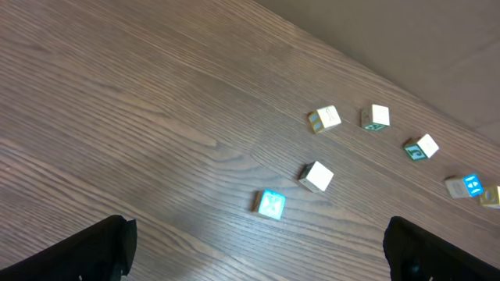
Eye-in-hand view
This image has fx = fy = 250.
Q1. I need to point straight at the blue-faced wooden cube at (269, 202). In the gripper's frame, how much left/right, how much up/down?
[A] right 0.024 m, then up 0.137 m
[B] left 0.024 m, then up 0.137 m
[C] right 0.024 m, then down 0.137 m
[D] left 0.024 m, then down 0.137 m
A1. C

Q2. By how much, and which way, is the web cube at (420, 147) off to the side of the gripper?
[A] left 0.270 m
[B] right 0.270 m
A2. B

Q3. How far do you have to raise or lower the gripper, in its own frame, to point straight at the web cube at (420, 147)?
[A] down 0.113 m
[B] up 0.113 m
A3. A

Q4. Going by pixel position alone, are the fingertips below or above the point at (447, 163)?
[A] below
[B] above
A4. A

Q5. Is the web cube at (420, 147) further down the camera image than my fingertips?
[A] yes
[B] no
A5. B

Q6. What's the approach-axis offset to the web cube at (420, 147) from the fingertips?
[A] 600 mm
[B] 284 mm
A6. B

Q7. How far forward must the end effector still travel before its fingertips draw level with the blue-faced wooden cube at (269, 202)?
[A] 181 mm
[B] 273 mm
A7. A

